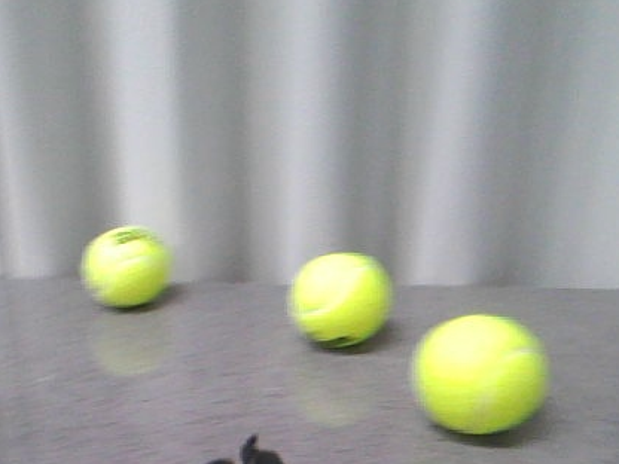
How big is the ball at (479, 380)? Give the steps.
Actual span ~ 6.4 cm
Endpoints: (479, 316), (479, 433)
Span in the image = 433 - 316 = 117 px
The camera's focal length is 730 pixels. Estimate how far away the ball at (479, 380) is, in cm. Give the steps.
Depth = focal length * actual span / span in the image = 730 * 6.4 / 117 = 39.9 cm
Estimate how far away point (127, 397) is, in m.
0.475
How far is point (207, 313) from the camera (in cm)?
60.9
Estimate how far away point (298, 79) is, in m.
0.596
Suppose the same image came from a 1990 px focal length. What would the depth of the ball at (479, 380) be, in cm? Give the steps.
Depth = focal length * actual span / span in the image = 1990 * 6.4 / 117 = 108.9 cm
